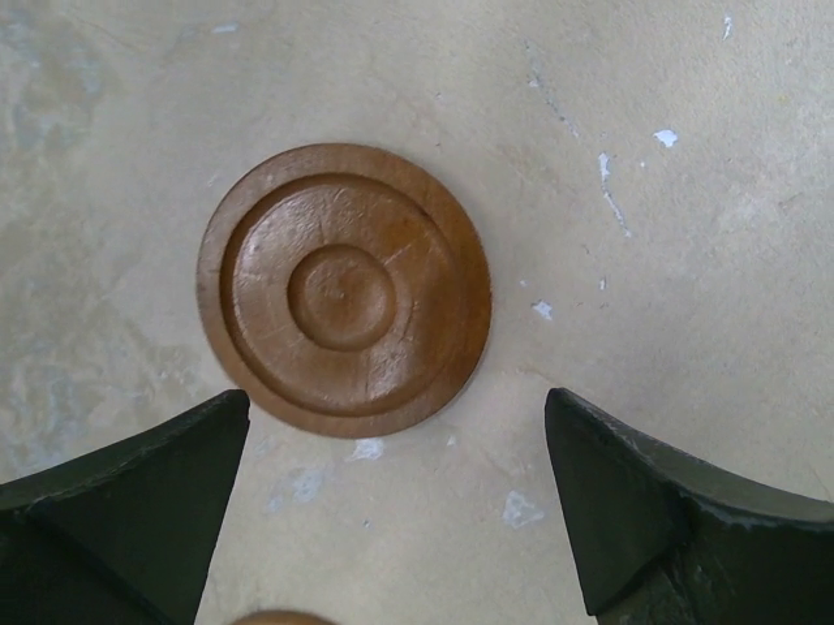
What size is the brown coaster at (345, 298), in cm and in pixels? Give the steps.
Real size ≈ 10.9 cm
Opposite edges: (344, 145), (344, 436)
Size in pixels = 436 - 145 = 291 px
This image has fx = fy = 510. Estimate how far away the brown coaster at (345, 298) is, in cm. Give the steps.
Distance = focal length × real size / size in pixels = 510 × 10.9 / 291 = 19.1 cm
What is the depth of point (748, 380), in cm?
18.4
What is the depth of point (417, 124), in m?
0.18
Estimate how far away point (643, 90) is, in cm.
16.6
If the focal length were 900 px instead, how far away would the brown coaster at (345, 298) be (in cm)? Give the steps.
Distance = focal length × real size / size in pixels = 900 × 10.9 / 291 = 33.7 cm
